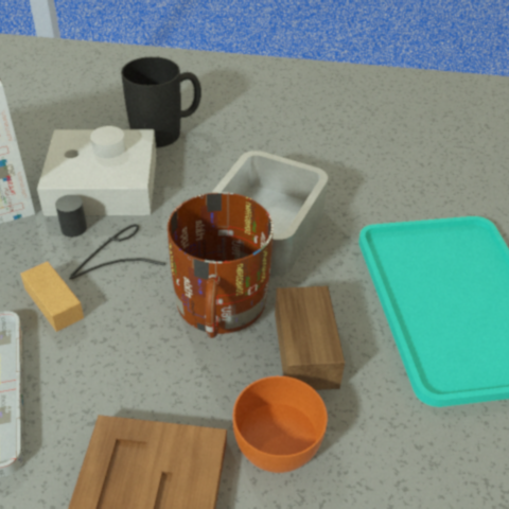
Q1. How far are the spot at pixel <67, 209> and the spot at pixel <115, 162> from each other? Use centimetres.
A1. 9 cm

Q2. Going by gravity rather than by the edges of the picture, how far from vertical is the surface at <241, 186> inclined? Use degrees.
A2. 1°

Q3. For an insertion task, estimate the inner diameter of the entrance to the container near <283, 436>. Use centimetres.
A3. 7 cm

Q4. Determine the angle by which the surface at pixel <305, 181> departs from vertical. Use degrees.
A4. 0°

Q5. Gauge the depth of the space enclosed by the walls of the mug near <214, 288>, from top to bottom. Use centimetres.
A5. 10 cm

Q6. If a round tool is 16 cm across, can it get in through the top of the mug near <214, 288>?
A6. nope

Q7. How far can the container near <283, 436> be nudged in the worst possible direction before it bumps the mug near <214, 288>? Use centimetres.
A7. 6 cm

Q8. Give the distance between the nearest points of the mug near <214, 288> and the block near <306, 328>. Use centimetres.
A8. 1 cm

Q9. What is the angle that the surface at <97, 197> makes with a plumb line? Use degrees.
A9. 0°

